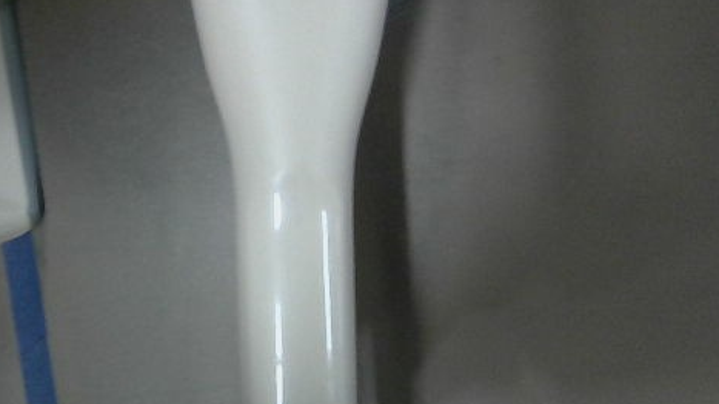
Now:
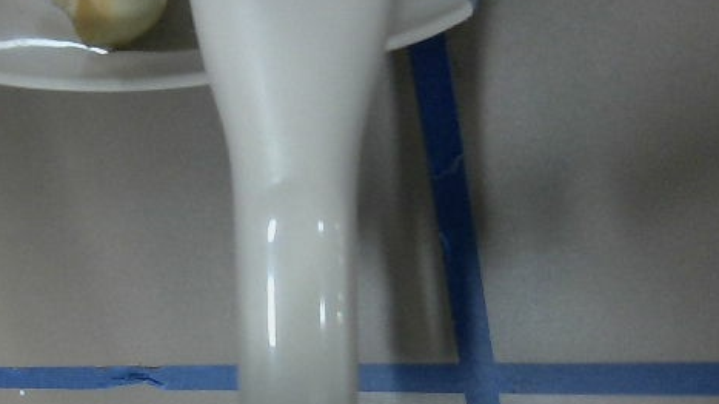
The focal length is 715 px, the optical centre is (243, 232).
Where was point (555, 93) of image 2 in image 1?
[121, 296]
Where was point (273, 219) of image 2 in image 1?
moved
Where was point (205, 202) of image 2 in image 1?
out of view
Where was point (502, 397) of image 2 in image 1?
out of view
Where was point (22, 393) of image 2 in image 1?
out of view
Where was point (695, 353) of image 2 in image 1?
out of view
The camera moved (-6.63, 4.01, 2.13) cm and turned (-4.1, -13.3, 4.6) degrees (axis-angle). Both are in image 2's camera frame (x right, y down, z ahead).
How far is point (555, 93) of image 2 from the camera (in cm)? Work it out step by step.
In image 1: (121, 296)
Lens distortion: small
Without the rotation = (121, 296) rotated by (4.1, 13.3, -4.6) degrees = (292, 247)
Parallax in x = 292 - 555 = -263 px
Pixels from centre = 292 - 243 = 49 px
Depth = (focal length × move right - pixels from centre × move ahead) / parallax = (715 × (-6.63) - 49 × 2.13) / (-263) = (-4740.45 - 104.37) / (-263) = -4844.82 / (-263) = 18.4 cm
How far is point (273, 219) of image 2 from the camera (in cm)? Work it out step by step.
In image 1: it moved, so can't triangulate
Depth by eye ≈ 13.1 cm
